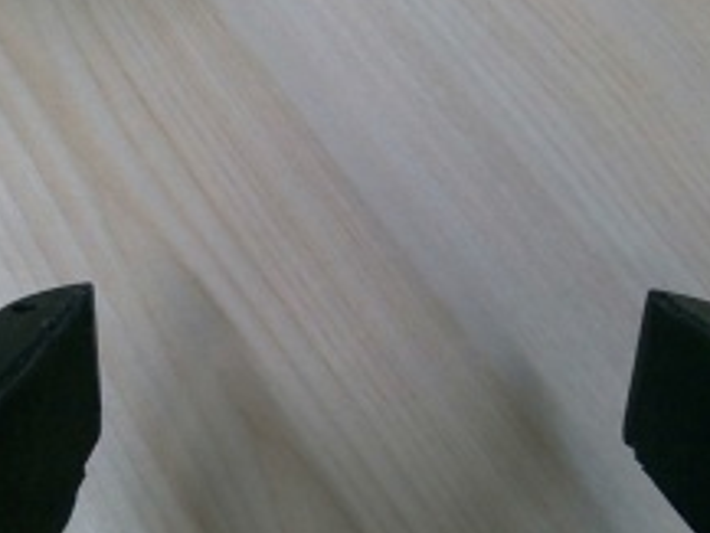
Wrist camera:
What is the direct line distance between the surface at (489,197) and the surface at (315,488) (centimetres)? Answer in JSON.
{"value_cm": 6.0}
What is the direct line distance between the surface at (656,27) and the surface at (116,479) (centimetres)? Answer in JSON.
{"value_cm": 12.9}
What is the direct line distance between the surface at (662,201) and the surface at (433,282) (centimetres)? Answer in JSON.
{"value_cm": 4.4}
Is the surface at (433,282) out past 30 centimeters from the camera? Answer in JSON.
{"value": false}
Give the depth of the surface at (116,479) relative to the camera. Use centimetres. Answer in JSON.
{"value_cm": 11.8}
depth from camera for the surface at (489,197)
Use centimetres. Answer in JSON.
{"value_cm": 13.1}
